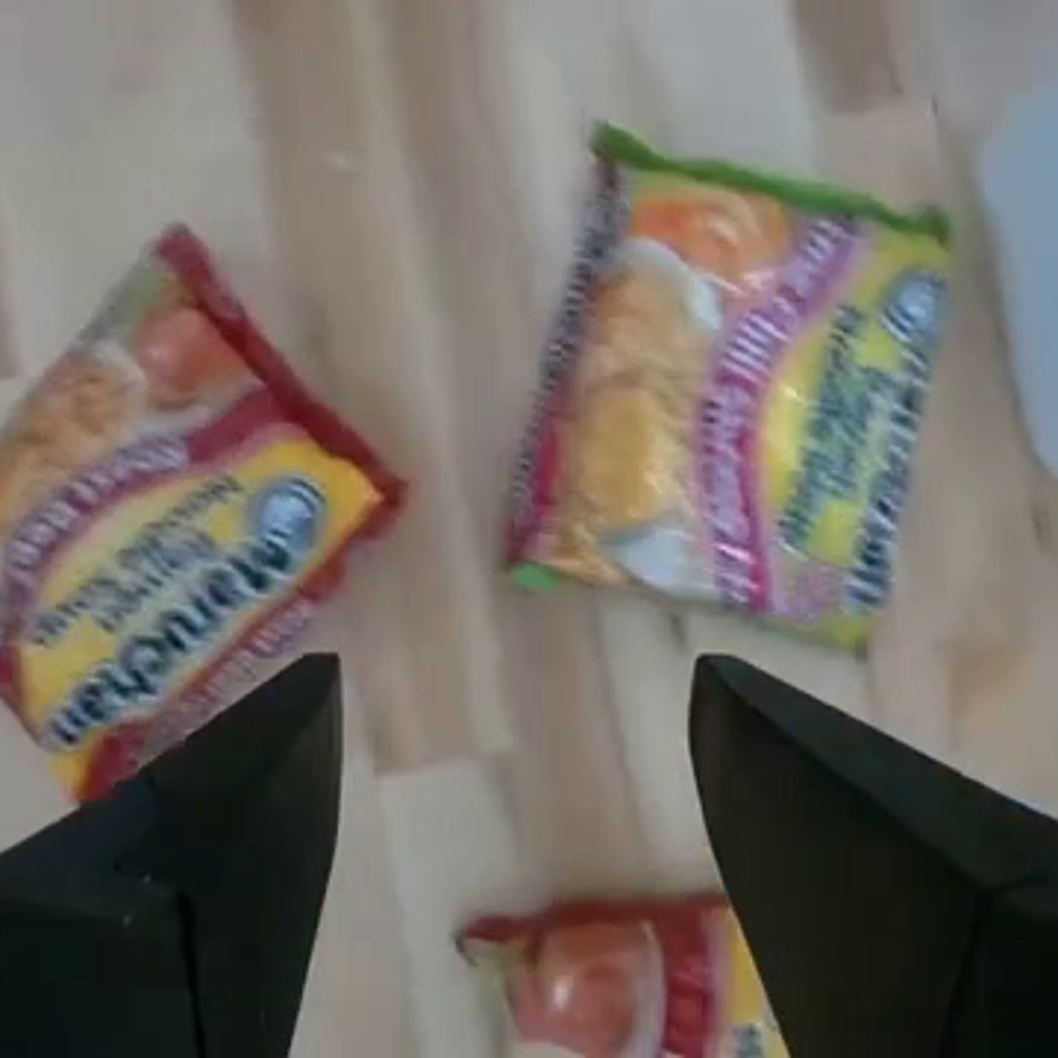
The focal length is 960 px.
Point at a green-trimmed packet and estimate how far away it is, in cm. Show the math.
Pixel: (709, 486)
Edges: (689, 597), (773, 176)
Size in the image = √((773 − 689)² + (597 − 176)²) = 429 px
Actual size ≈ 12.3 cm
Depth = focal length × actual size ÷ size in the image = 960 × 12.3 ÷ 429 = 27.5 cm
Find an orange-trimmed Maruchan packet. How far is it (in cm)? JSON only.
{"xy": [116, 562], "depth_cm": 26.0}
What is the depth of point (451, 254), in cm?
30.0
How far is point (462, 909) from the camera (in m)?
0.297
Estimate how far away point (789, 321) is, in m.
0.267
